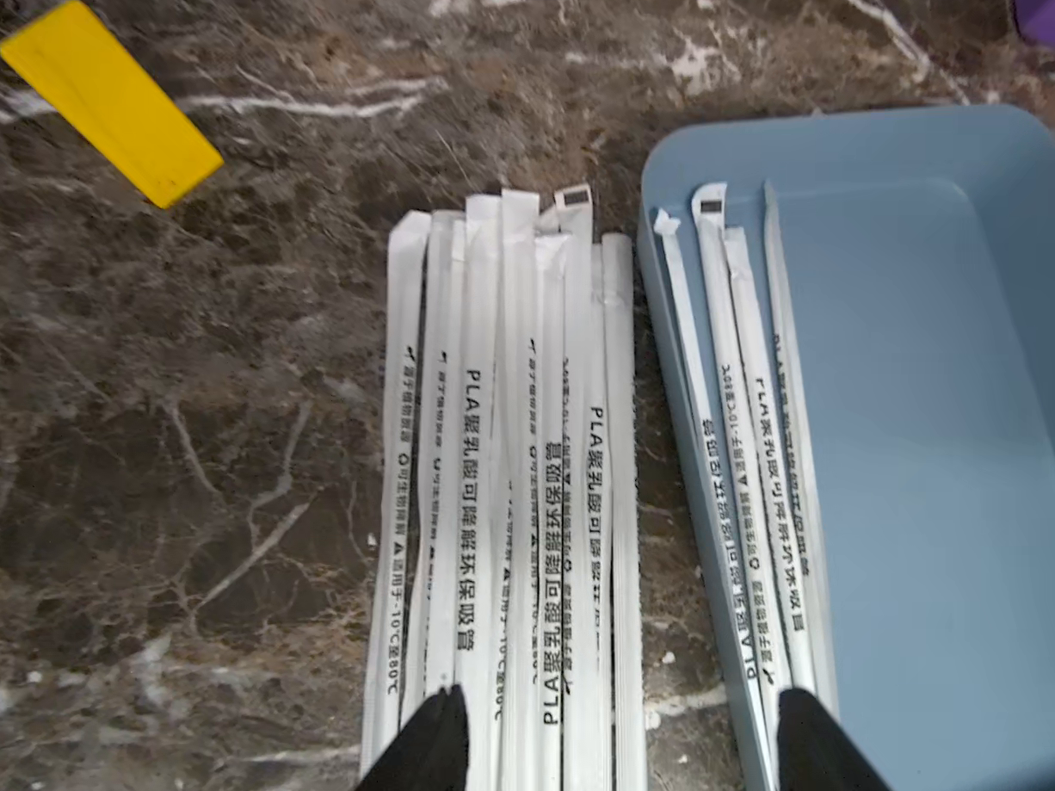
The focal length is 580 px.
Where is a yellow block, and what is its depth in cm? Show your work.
Pixel: (109, 101)
Edge pixels: (81, 133), (145, 69)
Apparent size = √((145 - 81)² + (133 - 69)²) = 91 px
Real size ≈ 3.0 cm
Distance = focal length · real size / apparent size = 580 · 3.0 / 91 = 19.1 cm
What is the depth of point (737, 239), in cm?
24.9
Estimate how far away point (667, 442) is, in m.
0.231
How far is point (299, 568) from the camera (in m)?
0.200
